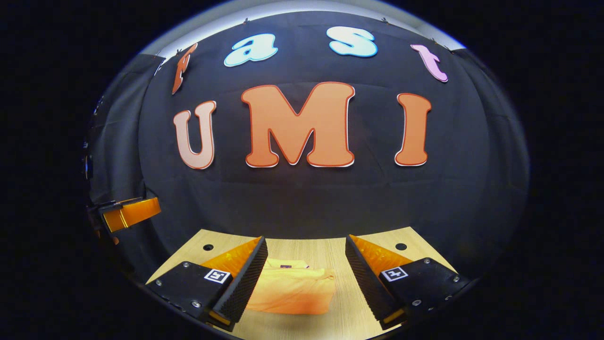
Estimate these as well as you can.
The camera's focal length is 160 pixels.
I want to know how far the table near (330, 248) is from the camera. A rough figure will do.
=> approx. 541 mm
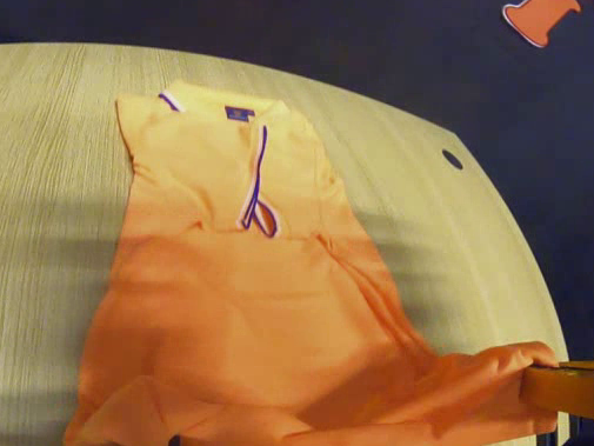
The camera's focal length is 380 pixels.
I want to know how far the orange polo shirt near (248, 317) is from the camera. A rough figure will do.
=> approx. 284 mm
